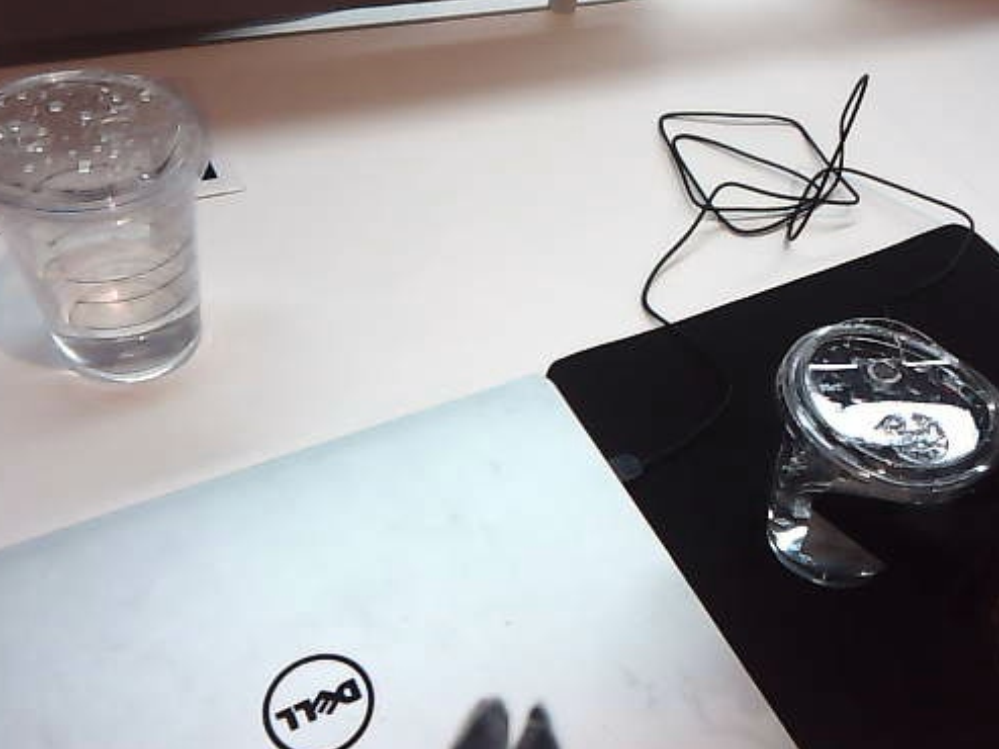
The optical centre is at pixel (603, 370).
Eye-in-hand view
Can you work out the 3D position of the laptop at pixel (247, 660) relative to the camera? Please use x right, y down, z forward and give the numbers in millimeters. -> (-138, 112, 358)
Determine the vector, in millimeters, from the camera's origin to the cup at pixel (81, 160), with components along x right, y down, z forward. -> (-210, -85, 372)
